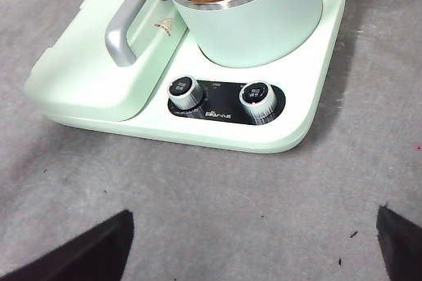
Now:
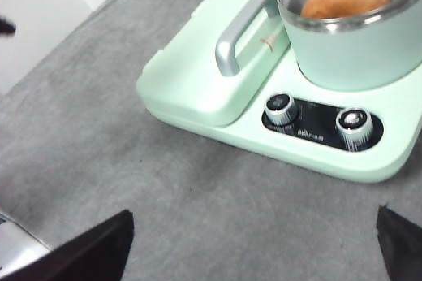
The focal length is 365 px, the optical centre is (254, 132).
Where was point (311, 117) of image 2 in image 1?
[216, 97]
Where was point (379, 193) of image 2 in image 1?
[291, 160]
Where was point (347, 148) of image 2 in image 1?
[255, 122]
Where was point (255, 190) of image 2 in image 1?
[173, 179]
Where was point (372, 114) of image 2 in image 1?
[272, 86]
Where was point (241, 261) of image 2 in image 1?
[166, 253]
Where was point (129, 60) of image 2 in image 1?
[19, 64]
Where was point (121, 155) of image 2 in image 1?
[22, 168]
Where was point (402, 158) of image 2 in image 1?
[307, 123]
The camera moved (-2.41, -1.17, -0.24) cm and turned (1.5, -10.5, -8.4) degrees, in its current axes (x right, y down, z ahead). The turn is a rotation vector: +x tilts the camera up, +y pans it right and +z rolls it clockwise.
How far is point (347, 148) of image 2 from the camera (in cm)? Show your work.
Same point in image 1: (255, 122)
Lens distortion: small
Corrected for the turn = (255, 122) rotated by (-1.5, 10.5, 8.4) degrees = (323, 137)
Parallax in x = 323 − 347 = -24 px
Pixels from centre = 323 − 254 = 69 px
Depth = (focal length × move right − pixels from centre × move ahead) / parallax = (365 × (-2.41) − 69 × (-0.24)) / (-24) = (-879.65 − (-16.56)) / (-24) = -863.09 / (-24) = 36.0 cm
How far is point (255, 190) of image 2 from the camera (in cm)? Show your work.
Same point in image 1: (173, 179)
Lens distortion: small
Corrected for the turn = (173, 179) rotated by (-1.5, 10.5, 8.4) degrees = (234, 180)
Parallax in x = 234 − 255 = -21 px
Pixels from centre = 234 − 254 = -20 px
Depth = (focal length × move right − pixels from centre × move ahead) / parallax = (365 × (-2.41) − (-20) × (-0.24)) / (-21) = (-879.65 − 4.8) / (-21) = -884.45 / (-21) = 42.1 cm
